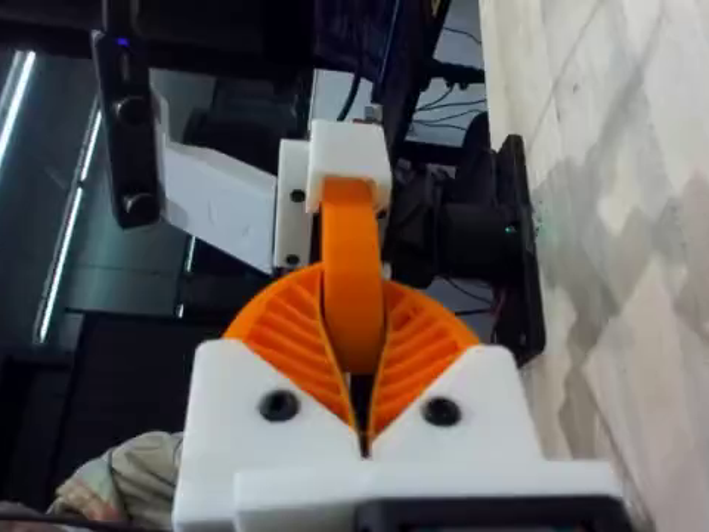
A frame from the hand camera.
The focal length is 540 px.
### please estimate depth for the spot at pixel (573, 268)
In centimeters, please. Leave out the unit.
35.9

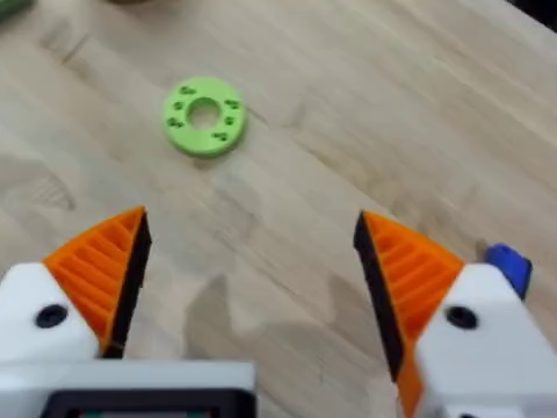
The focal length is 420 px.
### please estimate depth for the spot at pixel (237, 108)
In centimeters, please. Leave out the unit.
45.4

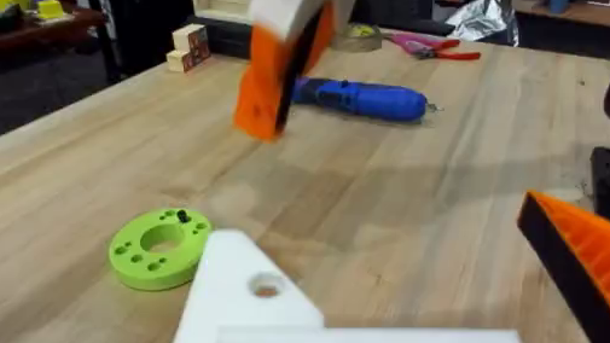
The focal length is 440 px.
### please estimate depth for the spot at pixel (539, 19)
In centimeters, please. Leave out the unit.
181.3

